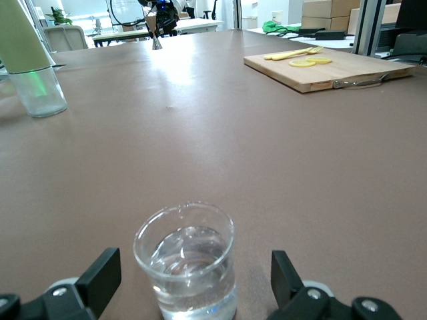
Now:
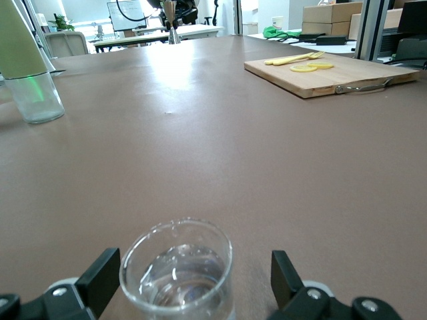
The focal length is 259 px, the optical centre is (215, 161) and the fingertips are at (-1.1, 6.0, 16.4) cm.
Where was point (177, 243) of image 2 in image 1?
[183, 224]
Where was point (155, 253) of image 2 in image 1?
[164, 232]
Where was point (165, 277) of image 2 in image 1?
[173, 255]
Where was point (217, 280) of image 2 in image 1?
[219, 257]
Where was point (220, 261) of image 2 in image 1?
[223, 242]
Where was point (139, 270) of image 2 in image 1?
[151, 247]
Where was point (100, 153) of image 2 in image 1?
[104, 146]
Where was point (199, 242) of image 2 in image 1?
[203, 223]
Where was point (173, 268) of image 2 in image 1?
[180, 248]
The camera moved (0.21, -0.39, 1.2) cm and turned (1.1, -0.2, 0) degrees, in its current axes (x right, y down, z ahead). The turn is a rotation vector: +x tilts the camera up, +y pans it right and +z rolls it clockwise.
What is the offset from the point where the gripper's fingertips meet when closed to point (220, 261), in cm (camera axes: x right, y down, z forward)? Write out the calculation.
In image 1: (223, 242)
Lens distortion: small
With the camera's turn undone = (223, 242) rotated by (-1.1, 0.2, 0) degrees = (224, 248)
Disparity in y = 248 - 261 = -13 px
Pixels from centre = 248 - 161 = 87 px
Depth = (focal length * move down - pixels from centre * move ahead) / disparity = (259 * (-0.39) - 87 * 1.2) / (-13) = (-101.01 - 104.4) / (-13) = -205.41 / (-13) = 15.8 cm
Right of the camera = (x - centre x) * depth / focal length = (220 - 215) * 15.8 / 259 = 0.3 cm
Down from the camera = (y - centre y) * depth / focal length = (261 - 161) * 15.8 / 259 = 6.1 cm
Offset = (right, down, depth) - fingertips = (0.3, 6.1, 15.8) - (-1.1, 6.0, 16.4) = (1.4, 0.1, -0.6) cm
Is that point where the fingertips would close? yes
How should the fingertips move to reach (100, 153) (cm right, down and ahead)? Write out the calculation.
In image 1: (104, 146)
Lens distortion: small
With the camera's turn undone = (104, 146) rotated by (-1.1, 0.2, 0) degrees = (105, 151)
Disparity in x = 105 - 100 = 5 px, too small to triangulate
Depth by eye ≈ 33.9 cm
Right of the camera = (x - centre x) * depth / focal length = (100 - 215) * 33.9 / 259 = -15.1 cm
Down from the camera = (y - centre y) * depth / focal length = (153 - 161) * 33.9 / 259 = -1.0 cm
Offset = (right, down, depth) - fingertips = (-15.1, -1.0, 33.9) - (-1.1, 6.0, 16.4) = (-14.0, -7.0, 17.5) cm
Is that point where the fingertips would close? no
